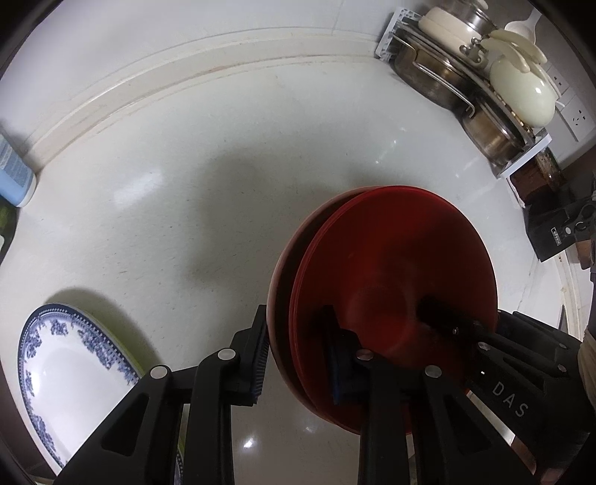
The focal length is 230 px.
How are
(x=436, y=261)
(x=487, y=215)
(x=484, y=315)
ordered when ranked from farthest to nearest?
(x=487, y=215) > (x=436, y=261) > (x=484, y=315)

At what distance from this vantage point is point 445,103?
0.330 m

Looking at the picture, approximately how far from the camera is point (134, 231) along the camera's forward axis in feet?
0.545

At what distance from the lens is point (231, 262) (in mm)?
174

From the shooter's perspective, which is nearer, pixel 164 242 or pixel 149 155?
pixel 164 242

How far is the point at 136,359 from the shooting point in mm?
136

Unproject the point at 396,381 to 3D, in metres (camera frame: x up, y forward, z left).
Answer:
(-0.041, 0.061, -0.033)

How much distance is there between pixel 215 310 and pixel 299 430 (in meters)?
0.117

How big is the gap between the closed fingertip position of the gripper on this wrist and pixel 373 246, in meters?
0.063

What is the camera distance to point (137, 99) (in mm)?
210

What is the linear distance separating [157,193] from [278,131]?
0.142m

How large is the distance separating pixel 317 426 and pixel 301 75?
16.97 inches

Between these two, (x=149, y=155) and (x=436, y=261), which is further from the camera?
(x=149, y=155)

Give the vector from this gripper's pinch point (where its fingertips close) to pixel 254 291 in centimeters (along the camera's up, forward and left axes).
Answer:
(0.6, 4.0, 3.1)

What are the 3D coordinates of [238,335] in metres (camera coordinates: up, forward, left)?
(-0.035, 0.091, 0.024)

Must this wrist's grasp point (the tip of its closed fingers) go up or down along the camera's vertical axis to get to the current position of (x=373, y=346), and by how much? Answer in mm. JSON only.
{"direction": "down", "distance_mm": 29}

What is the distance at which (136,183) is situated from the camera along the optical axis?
0.590ft

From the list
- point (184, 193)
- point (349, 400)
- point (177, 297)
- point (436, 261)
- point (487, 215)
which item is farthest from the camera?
point (487, 215)

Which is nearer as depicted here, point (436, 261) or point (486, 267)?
point (486, 267)

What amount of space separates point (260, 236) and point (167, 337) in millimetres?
111

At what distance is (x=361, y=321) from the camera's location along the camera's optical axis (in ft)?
0.485

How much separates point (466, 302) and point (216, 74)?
39.5cm

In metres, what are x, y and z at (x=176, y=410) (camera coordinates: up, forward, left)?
(-0.056, 0.059, 0.043)

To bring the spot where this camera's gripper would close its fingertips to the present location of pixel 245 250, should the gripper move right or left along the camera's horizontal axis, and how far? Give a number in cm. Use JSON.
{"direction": "left", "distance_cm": 3.9}

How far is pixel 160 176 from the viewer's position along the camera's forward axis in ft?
0.610

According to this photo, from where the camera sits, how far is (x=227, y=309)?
0.163 m

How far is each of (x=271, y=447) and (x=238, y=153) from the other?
0.266m
